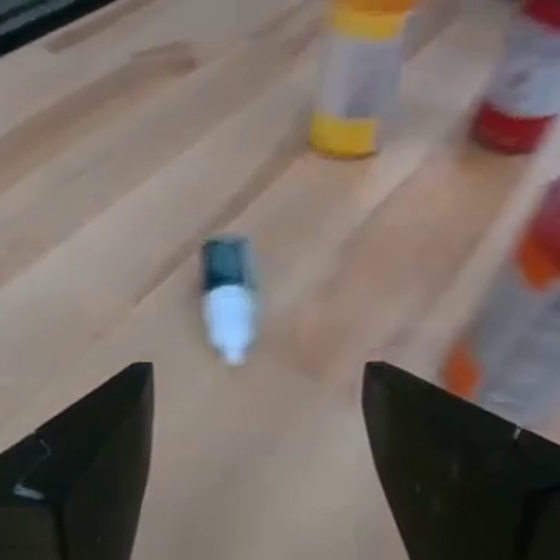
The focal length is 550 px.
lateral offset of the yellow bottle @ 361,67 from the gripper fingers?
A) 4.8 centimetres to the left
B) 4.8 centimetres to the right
B
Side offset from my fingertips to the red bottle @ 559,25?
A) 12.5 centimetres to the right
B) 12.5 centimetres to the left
A
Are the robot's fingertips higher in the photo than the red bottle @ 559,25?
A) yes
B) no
B
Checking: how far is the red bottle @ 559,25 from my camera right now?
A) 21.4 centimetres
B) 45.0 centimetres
A
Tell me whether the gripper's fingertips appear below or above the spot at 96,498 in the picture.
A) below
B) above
B
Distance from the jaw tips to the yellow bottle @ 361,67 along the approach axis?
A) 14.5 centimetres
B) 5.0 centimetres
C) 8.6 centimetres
A
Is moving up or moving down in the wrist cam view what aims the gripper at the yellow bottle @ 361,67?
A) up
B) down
A
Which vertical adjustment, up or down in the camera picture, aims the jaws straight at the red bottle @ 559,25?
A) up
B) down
A
